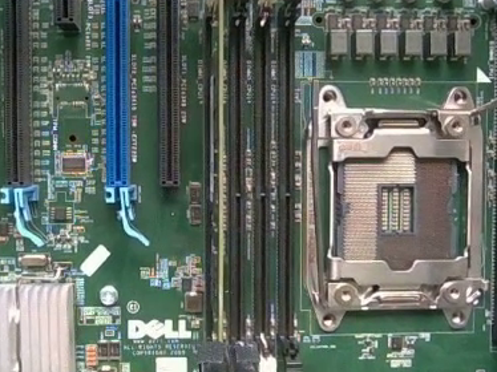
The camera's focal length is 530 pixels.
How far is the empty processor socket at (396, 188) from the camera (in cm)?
22.1
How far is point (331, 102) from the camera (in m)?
0.22
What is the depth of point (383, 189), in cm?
22.1
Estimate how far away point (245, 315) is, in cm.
22.0
